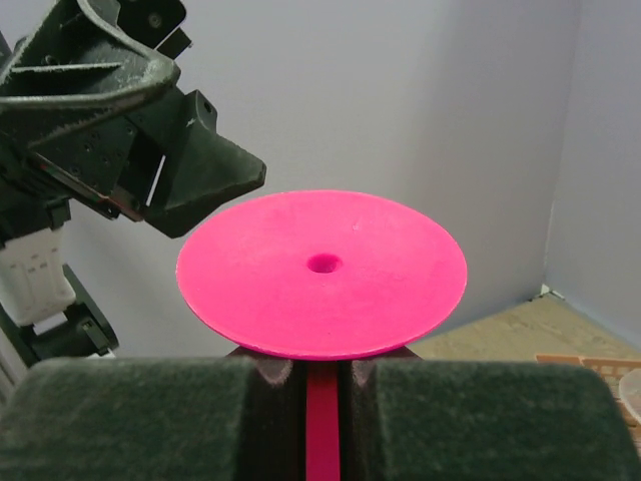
In this picture, how far from the camera is the surface at column 235, row 264? Report lengths in cm. about 9.8 cm
Is the surface at column 11, row 322 more in the foreground than the surface at column 308, row 70? True or false? true
What is the depth value of the surface at column 255, row 162? Report lengths in cm. about 18.3 cm
how far is it the surface at column 55, row 118 to the surface at column 11, row 322
Report lengths in cm. about 39.5 cm
Check which of the surface at column 159, row 262 and the surface at column 163, row 16 is farther from the camera. the surface at column 159, row 262
depth of the surface at column 55, row 118
Report lengths in cm. about 14.6 cm
